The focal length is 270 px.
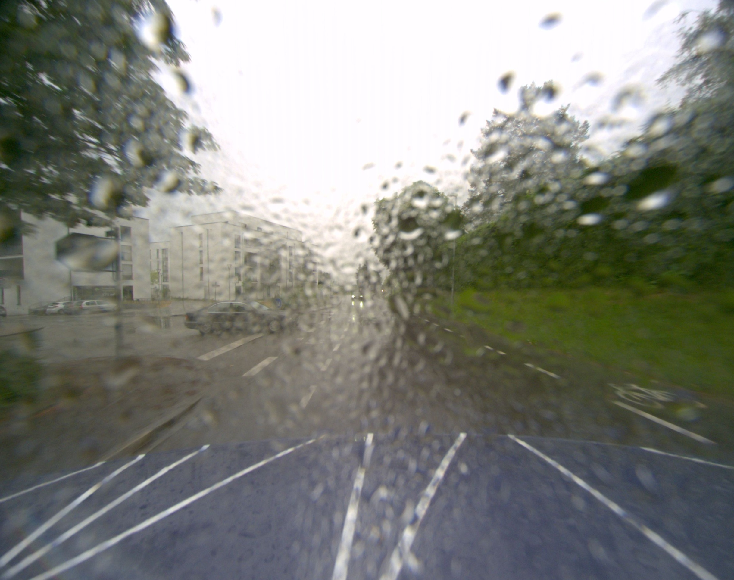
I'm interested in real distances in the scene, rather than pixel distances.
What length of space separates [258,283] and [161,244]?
3459 cm

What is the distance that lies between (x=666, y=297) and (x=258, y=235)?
56.5m

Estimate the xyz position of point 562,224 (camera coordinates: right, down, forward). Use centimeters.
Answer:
(768, -258, 1071)

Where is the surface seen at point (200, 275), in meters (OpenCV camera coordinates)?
(-29.29, -2.59, 49.00)

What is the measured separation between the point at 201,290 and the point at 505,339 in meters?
52.4

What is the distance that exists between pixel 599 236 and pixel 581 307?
2.45m

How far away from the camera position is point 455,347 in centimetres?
819

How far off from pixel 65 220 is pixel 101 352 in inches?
292

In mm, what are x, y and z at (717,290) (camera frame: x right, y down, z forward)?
(8363, 22, 6394)

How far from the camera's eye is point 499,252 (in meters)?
17.2

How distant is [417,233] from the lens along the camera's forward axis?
29377 millimetres

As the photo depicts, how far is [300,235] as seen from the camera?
69.9 metres

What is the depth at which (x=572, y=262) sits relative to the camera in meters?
10.3

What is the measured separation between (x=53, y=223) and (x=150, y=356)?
17.2 feet

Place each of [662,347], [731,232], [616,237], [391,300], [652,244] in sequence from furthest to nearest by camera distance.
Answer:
[391,300]
[616,237]
[652,244]
[731,232]
[662,347]

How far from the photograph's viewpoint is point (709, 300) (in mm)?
6338

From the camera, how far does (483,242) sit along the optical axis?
17246mm

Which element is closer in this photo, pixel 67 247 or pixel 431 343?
pixel 67 247

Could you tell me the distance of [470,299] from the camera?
1843 centimetres

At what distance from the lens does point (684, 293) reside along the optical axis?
701 cm

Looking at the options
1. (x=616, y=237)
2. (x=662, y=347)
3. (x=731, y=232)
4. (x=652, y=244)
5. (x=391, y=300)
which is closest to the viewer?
(x=662, y=347)

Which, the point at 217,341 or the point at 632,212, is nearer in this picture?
the point at 632,212

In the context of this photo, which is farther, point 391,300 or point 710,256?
point 391,300
